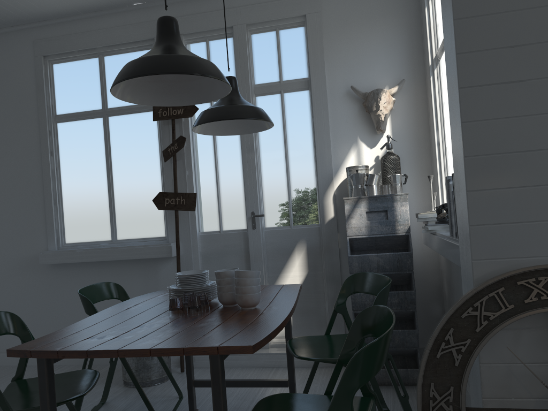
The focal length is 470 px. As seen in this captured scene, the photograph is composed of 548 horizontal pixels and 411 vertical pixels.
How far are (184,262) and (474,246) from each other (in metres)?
3.28

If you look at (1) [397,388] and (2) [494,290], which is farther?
(1) [397,388]

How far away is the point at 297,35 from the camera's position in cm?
461

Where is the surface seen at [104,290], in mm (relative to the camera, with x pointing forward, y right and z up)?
(3784, -1355, -612)

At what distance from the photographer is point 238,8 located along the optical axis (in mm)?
4637

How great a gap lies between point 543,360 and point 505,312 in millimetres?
281

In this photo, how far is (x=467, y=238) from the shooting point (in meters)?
2.08

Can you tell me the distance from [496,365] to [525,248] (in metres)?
0.51

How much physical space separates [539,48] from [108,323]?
2.38 m

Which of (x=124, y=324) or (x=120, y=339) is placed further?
(x=124, y=324)

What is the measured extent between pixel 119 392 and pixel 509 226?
11.3ft

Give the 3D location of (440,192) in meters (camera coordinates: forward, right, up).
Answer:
(3.95, 1.39, 0.18)

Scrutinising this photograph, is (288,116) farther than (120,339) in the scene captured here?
Yes

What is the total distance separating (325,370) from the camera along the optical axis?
4.26 metres

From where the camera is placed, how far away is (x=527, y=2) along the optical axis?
1.98m

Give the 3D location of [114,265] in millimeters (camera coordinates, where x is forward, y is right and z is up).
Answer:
(4948, -1660, -532)

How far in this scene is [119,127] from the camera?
4.99 meters

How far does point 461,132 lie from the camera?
6.75 ft

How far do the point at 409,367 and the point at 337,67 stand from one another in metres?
2.76

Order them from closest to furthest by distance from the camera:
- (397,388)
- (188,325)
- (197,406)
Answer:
(188,325) → (397,388) → (197,406)

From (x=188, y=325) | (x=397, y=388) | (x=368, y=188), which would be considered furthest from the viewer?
(x=368, y=188)

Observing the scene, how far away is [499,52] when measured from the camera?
200 cm

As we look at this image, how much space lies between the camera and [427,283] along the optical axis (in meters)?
4.32
